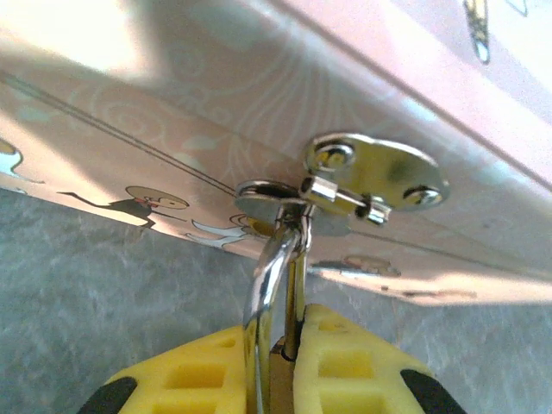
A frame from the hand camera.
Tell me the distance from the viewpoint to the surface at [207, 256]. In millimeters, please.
Approx. 109 mm.
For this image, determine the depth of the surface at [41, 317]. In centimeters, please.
Approx. 8.3 cm.
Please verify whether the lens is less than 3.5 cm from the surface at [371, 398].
Nope.
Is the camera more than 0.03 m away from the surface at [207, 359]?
Yep.
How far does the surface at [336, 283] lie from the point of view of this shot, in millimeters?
Approx. 133 mm.
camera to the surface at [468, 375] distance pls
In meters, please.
Approx. 0.160 m.
